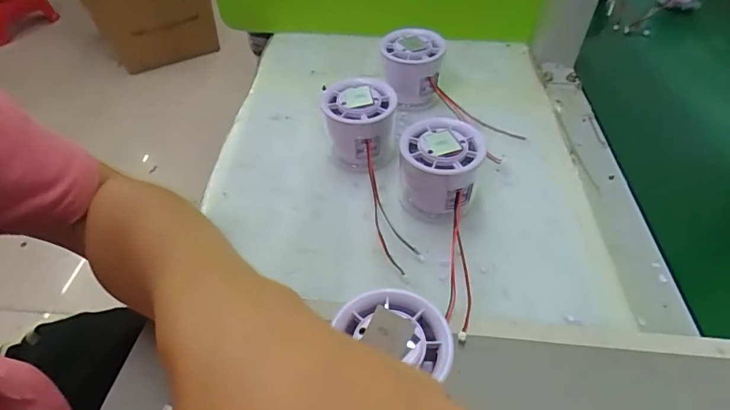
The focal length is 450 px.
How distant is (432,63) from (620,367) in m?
0.263

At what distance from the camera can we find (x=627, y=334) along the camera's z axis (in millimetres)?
264

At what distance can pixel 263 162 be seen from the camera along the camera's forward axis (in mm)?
381

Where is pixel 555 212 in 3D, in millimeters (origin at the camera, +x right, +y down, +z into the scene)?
(142, 6, 338)

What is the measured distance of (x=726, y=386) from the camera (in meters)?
0.240

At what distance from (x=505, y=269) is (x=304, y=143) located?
0.193 metres

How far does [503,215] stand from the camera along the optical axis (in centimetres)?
33.8

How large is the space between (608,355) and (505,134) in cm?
19.9

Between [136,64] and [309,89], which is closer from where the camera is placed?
[309,89]

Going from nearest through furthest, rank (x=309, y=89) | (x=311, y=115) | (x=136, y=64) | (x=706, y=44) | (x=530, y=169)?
1. (x=530, y=169)
2. (x=311, y=115)
3. (x=309, y=89)
4. (x=706, y=44)
5. (x=136, y=64)

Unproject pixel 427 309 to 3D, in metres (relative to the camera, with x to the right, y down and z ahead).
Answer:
(0.030, 0.051, 0.221)

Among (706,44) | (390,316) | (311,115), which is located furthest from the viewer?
(706,44)

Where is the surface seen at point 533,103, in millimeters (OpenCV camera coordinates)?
(160, -97, 431)

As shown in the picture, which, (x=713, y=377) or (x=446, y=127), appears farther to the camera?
(x=446, y=127)

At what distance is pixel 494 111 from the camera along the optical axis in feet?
1.367

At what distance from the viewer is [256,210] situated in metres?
0.351

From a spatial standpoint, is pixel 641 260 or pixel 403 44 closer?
pixel 641 260

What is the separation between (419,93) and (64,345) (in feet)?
1.470

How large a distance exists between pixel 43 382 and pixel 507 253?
1.331 ft

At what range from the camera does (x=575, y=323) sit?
26.9 centimetres

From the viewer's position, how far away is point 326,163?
367 millimetres

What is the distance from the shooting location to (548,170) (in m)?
0.370

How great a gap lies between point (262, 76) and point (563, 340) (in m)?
0.383
